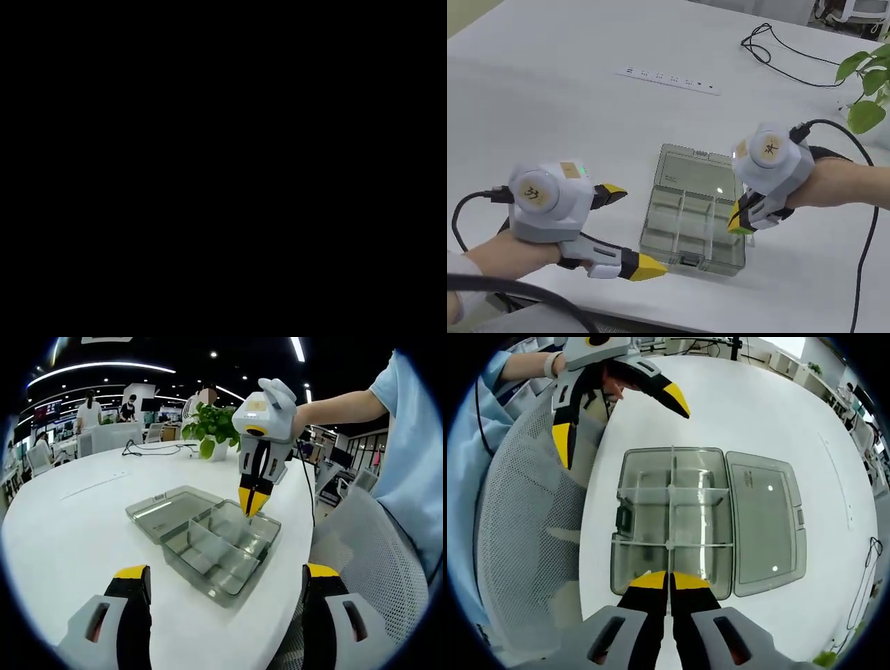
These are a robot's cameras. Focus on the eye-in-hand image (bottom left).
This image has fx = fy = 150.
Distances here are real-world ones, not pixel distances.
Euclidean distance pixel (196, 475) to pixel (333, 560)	47 centimetres
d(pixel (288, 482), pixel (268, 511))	33 centimetres
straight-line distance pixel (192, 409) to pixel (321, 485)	154 centimetres
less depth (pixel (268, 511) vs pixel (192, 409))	Pixel (268, 511)
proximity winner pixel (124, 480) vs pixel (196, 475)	Pixel (124, 480)
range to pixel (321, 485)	122 centimetres
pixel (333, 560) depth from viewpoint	22 centimetres
